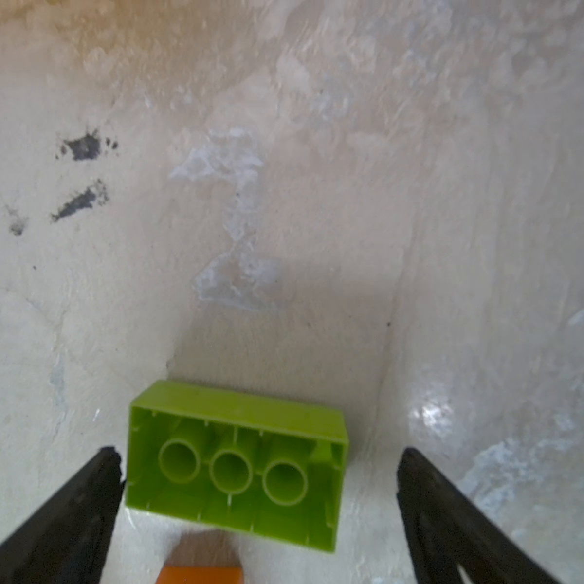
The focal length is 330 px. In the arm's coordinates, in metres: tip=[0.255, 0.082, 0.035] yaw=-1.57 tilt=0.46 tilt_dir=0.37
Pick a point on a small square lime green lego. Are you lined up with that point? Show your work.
Small square lime green lego: at (237, 461)
Going straight down, the gripper lands at: (257, 472)
Offset right in the picture ~ -0.007 m
Offset up in the picture ~ 0.000 m
Picture right, in the arm's axes = (cos(yaw), sin(yaw)) = (cos(-1.57), sin(-1.57)) = (0.001, -1.000)
Picture up, in the arm's axes = (-sin(yaw), cos(yaw)) = (1.000, 0.001)
Move = offset right * picture right + offset up * picture up = -0.007 * (0.001, -1.000) + 0.000 * (1.000, 0.001) = (0.000, 0.007) m
Target = tip + move = (0.255, 0.082) + (0.000, 0.007) = (0.255, 0.089) m
Distance to move = sqrt(0.000**2 + 0.007**2) = 0.007 m
Lined up (within 0.02 m)? 0.007 < 0.02, so yes
